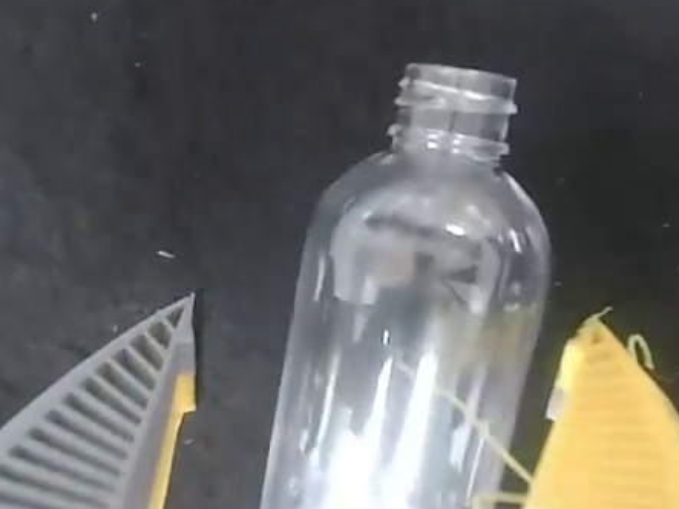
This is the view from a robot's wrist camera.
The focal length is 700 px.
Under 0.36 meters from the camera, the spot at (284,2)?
yes

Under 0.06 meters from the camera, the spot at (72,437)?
no

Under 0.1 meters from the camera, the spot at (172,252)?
no

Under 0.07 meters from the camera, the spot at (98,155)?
no

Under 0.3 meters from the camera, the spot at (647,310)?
yes

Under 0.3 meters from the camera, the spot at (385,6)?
yes

